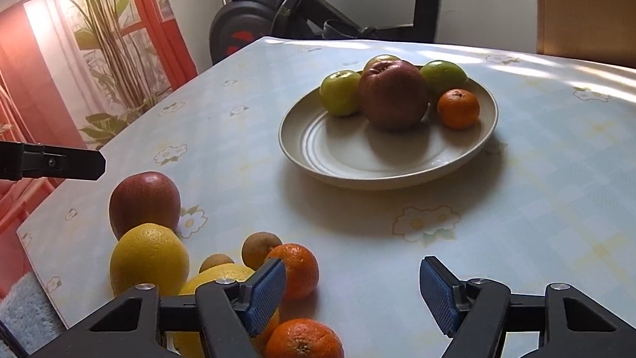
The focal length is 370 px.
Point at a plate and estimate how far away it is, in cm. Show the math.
Pixel: (340, 150)
Edges: (279, 143), (493, 130)
Size in pixels = √((493 - 279)² + (143 - 130)²) = 214 px
Physical size ≈ 18.6 cm
Depth = focal length × physical size / size in pixels = 370 × 18.6 / 214 = 32.2 cm
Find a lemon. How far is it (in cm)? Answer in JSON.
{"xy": [150, 254], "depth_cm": 20.6}
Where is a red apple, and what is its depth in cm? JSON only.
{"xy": [147, 197], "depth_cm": 25.4}
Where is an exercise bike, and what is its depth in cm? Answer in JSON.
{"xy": [267, 2], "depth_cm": 98.8}
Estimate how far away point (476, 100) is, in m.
0.312
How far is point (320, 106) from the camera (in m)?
0.383
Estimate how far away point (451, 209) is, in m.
0.258
